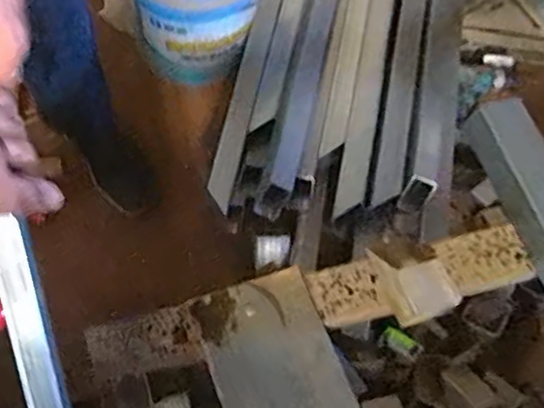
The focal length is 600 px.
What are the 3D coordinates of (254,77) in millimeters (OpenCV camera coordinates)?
(-37, -222, 1080)

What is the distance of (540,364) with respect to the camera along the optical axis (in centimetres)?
98.4

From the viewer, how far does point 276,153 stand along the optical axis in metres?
1.010

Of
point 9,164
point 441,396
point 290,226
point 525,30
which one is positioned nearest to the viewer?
point 9,164

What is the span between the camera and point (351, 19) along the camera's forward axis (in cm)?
112.0

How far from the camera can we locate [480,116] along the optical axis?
0.624 m

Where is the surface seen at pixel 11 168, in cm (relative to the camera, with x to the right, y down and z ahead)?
(-19.0, -2.7, 41.3)

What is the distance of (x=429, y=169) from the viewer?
3.217ft

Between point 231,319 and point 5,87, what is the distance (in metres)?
0.274

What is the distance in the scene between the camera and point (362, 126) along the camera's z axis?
3.390 feet

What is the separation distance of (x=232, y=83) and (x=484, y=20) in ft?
1.790

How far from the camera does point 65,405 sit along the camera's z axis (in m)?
0.445

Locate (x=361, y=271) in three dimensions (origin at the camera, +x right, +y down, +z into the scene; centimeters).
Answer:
(7.6, 6.1, 57.3)

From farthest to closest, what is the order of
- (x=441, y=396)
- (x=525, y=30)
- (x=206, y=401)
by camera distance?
(x=525, y=30) → (x=441, y=396) → (x=206, y=401)

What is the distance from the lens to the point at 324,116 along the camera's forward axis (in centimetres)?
104.6

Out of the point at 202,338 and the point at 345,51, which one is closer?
the point at 202,338

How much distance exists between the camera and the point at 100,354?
507 millimetres

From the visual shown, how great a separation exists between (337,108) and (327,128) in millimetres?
41

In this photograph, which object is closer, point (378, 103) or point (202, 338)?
point (202, 338)

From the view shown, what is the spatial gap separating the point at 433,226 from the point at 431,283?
458mm

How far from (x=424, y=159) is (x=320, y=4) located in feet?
1.121

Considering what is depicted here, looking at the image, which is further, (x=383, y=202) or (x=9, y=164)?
(x=383, y=202)

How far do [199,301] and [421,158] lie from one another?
55.3cm
